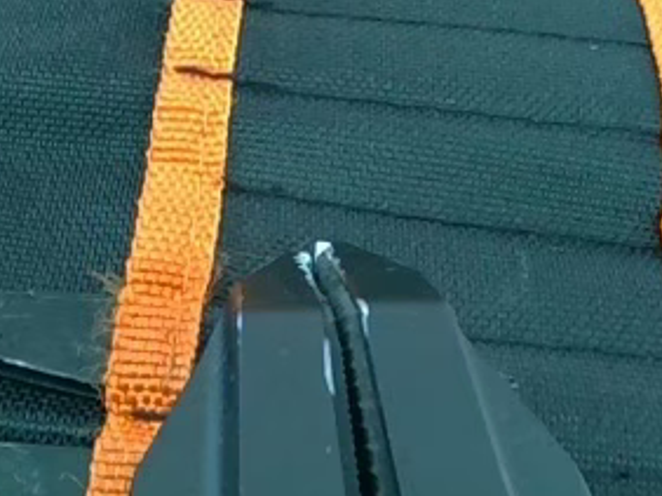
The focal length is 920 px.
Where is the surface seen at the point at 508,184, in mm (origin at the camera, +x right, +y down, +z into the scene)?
(22, -8, 118)

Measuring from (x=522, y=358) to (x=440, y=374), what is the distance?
0.122 ft

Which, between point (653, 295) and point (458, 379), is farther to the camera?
point (653, 295)

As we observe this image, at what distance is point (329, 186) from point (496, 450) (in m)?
0.05

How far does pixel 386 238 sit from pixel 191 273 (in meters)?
0.02

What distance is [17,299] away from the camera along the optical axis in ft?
0.33

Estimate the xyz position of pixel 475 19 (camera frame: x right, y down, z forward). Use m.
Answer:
(0.020, -0.033, 0.135)

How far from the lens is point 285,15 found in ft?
0.43

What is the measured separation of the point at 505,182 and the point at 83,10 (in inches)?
2.50

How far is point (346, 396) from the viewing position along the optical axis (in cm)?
7.0

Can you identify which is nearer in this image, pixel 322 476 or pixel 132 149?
pixel 322 476

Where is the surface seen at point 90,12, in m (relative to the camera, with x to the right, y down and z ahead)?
(-0.035, -0.034, 0.129)

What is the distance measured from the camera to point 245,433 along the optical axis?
0.07m

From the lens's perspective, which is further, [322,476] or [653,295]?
[653,295]

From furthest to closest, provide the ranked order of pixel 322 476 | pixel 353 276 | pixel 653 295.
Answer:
pixel 653 295
pixel 353 276
pixel 322 476

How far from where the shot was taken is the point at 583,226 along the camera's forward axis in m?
0.12

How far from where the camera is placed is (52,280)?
10.8 cm

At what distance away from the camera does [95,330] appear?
100mm

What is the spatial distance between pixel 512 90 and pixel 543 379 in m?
0.04

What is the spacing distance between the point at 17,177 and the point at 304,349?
58 mm

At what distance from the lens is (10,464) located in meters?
0.09

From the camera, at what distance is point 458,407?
0.07 m

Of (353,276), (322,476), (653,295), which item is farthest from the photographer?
(653,295)
